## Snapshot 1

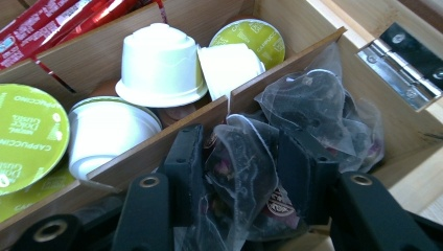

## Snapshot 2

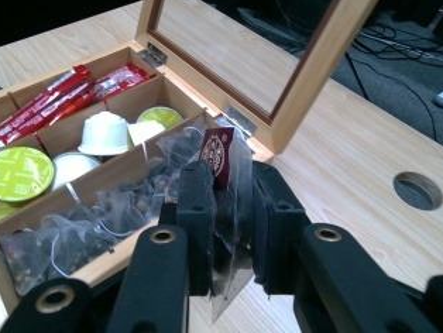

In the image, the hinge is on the left.
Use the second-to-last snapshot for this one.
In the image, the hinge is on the right.
